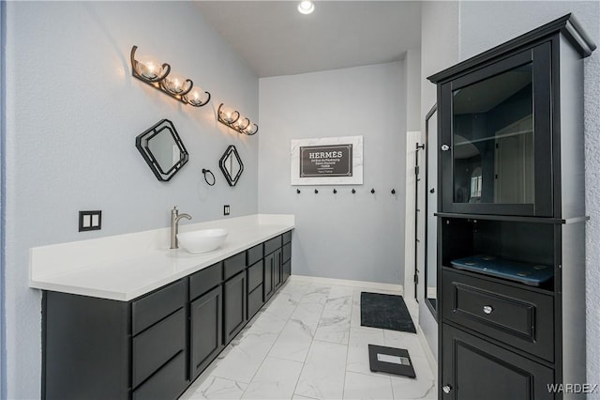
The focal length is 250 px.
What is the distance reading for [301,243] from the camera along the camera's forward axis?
3.64 meters

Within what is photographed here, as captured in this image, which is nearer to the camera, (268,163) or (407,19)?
(407,19)

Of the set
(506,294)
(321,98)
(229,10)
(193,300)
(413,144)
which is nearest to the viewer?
(506,294)

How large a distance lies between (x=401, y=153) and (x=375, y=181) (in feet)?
1.61

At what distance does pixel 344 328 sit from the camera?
238 centimetres

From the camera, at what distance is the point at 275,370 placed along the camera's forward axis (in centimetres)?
179

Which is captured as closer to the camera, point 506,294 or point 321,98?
point 506,294

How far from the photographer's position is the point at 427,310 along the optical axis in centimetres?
210

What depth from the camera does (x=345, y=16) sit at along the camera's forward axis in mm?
2467

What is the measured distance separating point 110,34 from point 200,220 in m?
1.55

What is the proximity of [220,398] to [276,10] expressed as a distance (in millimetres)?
3177

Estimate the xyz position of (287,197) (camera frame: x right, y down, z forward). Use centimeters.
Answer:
(-19, -3, 368)

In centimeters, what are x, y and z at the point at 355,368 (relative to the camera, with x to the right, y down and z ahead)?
(41, 124, 182)

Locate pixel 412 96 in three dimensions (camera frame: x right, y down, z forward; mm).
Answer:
(1386, -1271, 3039)

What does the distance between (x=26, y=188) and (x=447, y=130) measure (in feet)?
6.66

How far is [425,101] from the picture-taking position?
219 centimetres

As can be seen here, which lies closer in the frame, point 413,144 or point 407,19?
point 407,19

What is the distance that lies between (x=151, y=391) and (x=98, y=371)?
0.26 m

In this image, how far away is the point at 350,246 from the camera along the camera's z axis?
346cm

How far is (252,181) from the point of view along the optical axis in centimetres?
360

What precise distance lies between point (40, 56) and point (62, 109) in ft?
0.82

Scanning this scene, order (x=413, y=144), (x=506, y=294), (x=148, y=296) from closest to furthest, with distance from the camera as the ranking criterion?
(x=506, y=294), (x=148, y=296), (x=413, y=144)

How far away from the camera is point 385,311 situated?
2.73 metres
